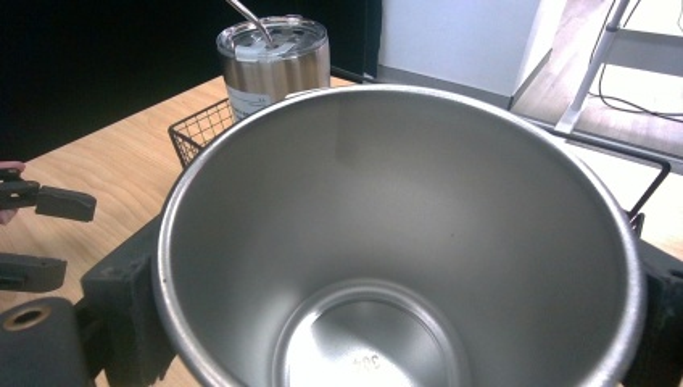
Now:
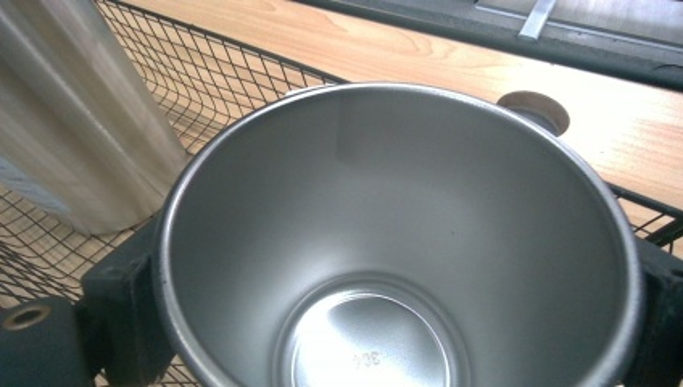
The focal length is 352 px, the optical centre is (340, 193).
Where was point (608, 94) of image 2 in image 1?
[607, 173]
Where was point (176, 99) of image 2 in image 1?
hidden
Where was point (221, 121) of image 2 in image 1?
hidden
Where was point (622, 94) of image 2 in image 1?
[617, 174]
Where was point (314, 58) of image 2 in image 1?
hidden
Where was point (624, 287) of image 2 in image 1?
on the gripper
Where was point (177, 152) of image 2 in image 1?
hidden
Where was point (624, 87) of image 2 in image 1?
[618, 171]
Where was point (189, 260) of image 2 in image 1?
on the gripper
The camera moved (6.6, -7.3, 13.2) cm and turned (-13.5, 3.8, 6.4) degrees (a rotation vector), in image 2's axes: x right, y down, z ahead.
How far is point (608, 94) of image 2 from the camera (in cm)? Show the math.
In image 1: (607, 173)
Lens distortion: small
Corrected for the turn = (607, 173) rotated by (13.5, -3.8, -6.4) degrees = (576, 61)
Disparity in y = 61 − 94 = -33 px
Pixels from centre = 61 − 193 = -132 px
Depth = (focal length × move down − pixels from centre × move ahead) ÷ disparity = (352 × (-7.3) − (-132) × 13.2) ÷ (-33) = (-2569.6 − (-1742.4)) ÷ (-33) = -827.2 ÷ (-33) = 25.1 cm
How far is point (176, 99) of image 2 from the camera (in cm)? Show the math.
In image 1: hidden, so can't triangulate
Estimated depth ≈ 28.0 cm
